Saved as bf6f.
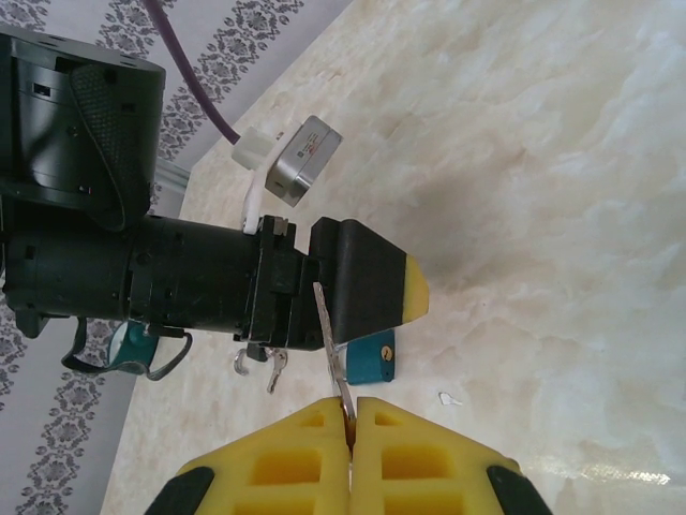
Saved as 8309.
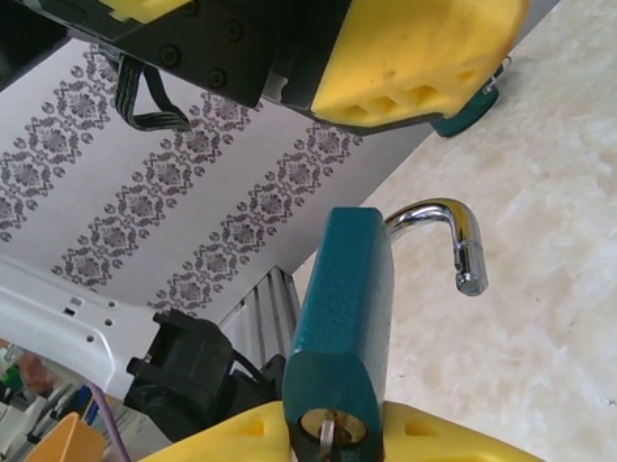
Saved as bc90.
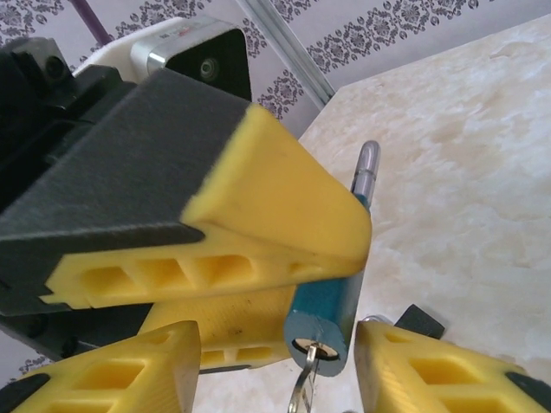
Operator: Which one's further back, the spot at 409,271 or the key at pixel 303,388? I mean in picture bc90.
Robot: The spot at 409,271.
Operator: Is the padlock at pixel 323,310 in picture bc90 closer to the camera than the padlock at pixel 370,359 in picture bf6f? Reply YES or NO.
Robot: YES.
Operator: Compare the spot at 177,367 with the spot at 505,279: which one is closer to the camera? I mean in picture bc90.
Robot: The spot at 177,367.
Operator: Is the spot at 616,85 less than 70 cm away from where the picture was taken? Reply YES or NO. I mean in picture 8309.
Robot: YES.
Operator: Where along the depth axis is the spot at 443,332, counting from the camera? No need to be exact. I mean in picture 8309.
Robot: Approx. 40 cm.
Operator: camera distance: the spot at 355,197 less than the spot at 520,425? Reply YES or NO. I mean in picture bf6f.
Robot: NO.
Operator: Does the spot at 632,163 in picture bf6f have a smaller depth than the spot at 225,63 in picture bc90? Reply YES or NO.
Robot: NO.
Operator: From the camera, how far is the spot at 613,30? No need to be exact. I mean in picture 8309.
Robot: Approx. 49 cm.
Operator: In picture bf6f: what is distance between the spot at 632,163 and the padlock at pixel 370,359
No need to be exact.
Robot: Approx. 19 cm.
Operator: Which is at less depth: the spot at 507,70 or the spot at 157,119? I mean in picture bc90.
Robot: The spot at 157,119.
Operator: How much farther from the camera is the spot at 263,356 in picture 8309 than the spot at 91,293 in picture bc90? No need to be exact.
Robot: 54 cm.
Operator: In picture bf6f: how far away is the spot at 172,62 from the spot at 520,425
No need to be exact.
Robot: Approx. 72 cm.
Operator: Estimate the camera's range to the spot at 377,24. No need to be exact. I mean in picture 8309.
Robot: Approx. 14 cm.
